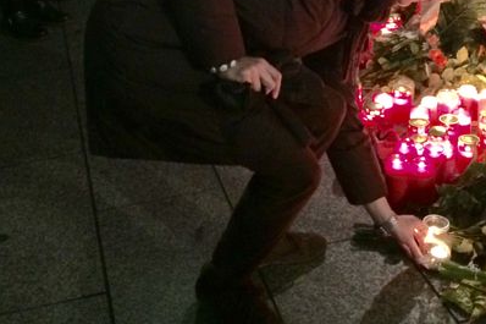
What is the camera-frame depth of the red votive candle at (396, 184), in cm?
340.4
